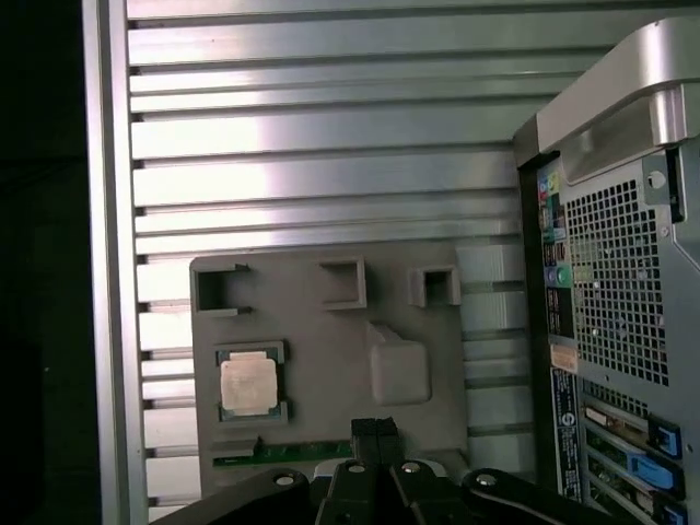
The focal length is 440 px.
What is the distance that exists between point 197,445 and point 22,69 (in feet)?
4.350

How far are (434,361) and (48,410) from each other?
1.235m

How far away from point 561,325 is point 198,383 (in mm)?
287

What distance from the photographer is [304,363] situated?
0.351 metres

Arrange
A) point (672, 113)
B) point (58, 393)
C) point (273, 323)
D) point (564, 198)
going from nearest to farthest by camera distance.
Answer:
1. point (672, 113)
2. point (564, 198)
3. point (273, 323)
4. point (58, 393)

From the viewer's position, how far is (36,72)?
118.1 cm

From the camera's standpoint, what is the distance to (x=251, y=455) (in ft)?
1.066

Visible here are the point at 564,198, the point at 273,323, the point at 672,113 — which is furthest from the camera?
the point at 273,323

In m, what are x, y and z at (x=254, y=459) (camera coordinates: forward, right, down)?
(0.327, -0.071, 0.146)

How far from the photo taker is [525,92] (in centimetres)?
36.9

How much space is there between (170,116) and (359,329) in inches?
9.41

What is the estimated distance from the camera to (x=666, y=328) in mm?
217

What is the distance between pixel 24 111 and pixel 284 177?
122.1cm

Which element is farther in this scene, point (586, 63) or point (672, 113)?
point (586, 63)

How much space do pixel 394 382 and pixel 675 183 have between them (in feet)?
0.558

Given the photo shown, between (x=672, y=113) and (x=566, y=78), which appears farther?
(x=566, y=78)

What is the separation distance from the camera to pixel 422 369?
21.4 cm

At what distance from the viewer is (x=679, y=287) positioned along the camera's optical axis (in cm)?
20.7

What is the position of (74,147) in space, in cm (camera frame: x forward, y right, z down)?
(118.2, -75.1, -33.0)

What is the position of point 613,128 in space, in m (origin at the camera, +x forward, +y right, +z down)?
(0.250, 0.154, -0.081)

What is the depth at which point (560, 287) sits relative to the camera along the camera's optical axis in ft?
1.060

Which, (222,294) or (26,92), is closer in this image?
(222,294)

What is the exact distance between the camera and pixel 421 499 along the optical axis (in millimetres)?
96
